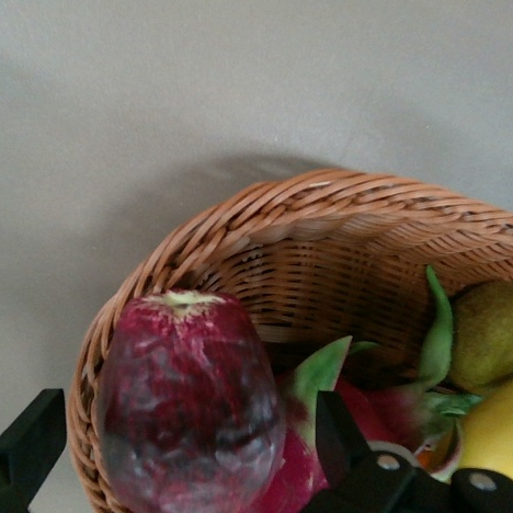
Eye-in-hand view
In image pixels, stepping by dx = x of the brownish-green fruit at [500, 331] minus x of the apple at [186, 415] moves you which way, right or left? Format: JSON
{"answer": "right"}
If a card slides sideways across the lens and the brownish-green fruit at [500, 331] is still visible after the apple at [186, 415] is hidden, which side did the card come from, left or right? Format: JSON
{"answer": "left"}
If the camera fired its flash, would the brownish-green fruit at [500, 331] catch less of that light than the apple at [186, 415]? Format: JSON
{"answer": "yes"}
